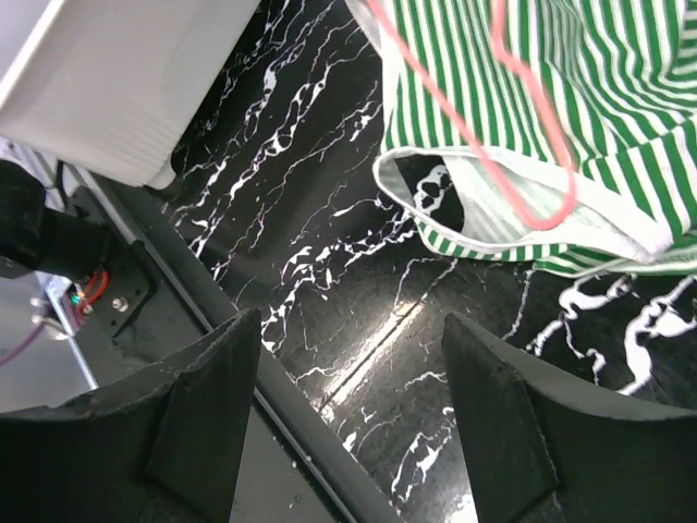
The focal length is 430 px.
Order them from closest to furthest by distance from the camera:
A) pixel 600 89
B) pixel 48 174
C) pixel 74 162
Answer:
pixel 600 89, pixel 74 162, pixel 48 174

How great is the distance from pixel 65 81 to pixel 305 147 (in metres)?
0.19

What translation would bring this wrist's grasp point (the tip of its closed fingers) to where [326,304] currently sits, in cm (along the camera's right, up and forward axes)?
(-1.9, -1.1, 18.6)

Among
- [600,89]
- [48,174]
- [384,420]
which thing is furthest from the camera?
[48,174]

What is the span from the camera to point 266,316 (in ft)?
1.17

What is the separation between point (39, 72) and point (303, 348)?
274mm

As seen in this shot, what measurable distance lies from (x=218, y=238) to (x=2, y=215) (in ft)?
0.55

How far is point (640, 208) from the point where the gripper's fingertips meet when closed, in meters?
0.16

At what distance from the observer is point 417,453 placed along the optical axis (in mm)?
279

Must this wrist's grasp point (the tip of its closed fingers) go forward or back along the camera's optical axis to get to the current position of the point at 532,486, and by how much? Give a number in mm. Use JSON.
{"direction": "back", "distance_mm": 74}

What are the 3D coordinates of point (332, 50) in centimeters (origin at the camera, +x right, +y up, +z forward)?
(-1.9, 20.3, 40.0)

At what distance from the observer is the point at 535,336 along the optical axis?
0.881ft

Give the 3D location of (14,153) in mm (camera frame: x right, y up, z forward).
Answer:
(-451, 151, 563)

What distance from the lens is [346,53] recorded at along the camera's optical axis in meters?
0.39

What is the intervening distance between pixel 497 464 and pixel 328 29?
420mm

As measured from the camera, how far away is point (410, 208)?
308 millimetres

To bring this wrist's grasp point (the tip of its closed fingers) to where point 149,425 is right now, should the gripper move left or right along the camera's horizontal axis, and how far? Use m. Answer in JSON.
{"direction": "left", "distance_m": 0.032}

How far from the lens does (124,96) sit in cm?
35.8

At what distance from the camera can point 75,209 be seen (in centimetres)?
48.3

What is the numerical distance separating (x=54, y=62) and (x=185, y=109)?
121 mm

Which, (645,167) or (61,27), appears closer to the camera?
(645,167)

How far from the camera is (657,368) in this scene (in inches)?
9.39

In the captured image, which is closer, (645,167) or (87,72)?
(645,167)

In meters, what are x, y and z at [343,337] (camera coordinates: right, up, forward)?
(-0.007, -0.054, 0.322)

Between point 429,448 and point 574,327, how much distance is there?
120 millimetres

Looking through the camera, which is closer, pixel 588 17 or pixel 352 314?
pixel 588 17

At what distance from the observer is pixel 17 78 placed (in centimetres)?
28.8
